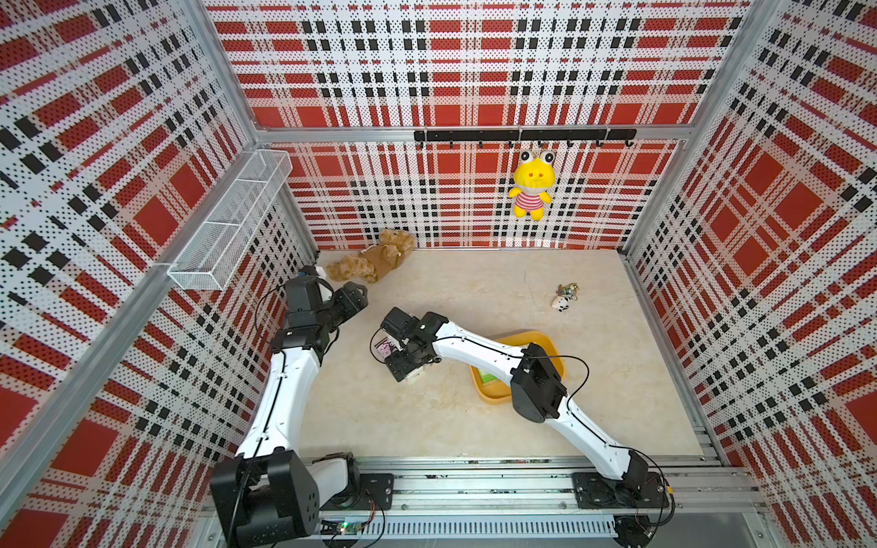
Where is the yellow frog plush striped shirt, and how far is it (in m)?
(534, 175), 0.926 m
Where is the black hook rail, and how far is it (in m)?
(450, 135), 0.896 m
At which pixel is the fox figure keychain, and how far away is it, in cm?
(572, 290), 110.2 cm
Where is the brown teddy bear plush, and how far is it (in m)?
(371, 263), 1.074 m
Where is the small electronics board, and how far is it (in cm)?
(345, 526), 70.3 cm
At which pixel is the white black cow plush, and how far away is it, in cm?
(561, 303), 106.3 cm
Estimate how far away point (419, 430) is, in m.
0.84
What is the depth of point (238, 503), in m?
0.37
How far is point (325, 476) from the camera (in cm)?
56.5
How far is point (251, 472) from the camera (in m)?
0.42
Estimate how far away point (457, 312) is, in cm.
106.7
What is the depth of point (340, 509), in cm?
72.0
